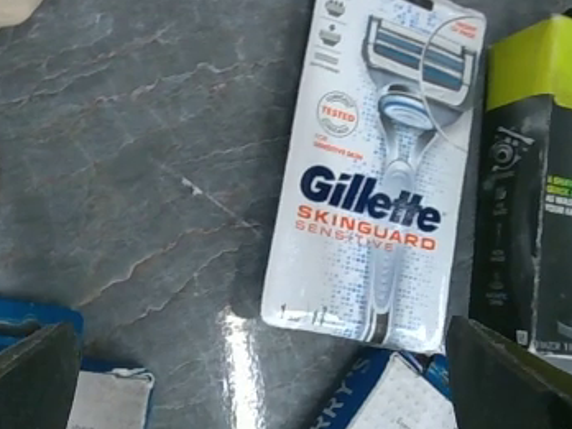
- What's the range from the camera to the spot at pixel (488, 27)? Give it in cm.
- 40.1 cm, roughly.
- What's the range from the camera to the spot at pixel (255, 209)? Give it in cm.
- 33.7 cm, roughly.
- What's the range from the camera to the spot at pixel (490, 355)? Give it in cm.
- 11.9 cm, roughly.
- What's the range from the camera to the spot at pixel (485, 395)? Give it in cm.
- 12.0 cm, roughly.
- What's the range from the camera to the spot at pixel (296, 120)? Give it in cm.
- 32.7 cm, roughly.
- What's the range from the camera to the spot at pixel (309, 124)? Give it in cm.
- 32.9 cm, roughly.
